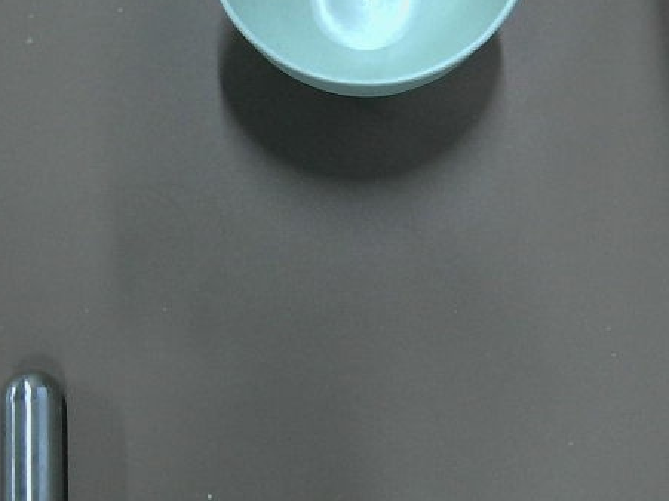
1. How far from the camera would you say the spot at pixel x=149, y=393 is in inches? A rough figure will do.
12
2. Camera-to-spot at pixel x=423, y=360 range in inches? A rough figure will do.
12
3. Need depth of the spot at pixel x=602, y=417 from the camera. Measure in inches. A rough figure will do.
12
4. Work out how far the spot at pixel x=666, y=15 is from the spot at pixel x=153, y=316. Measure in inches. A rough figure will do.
11
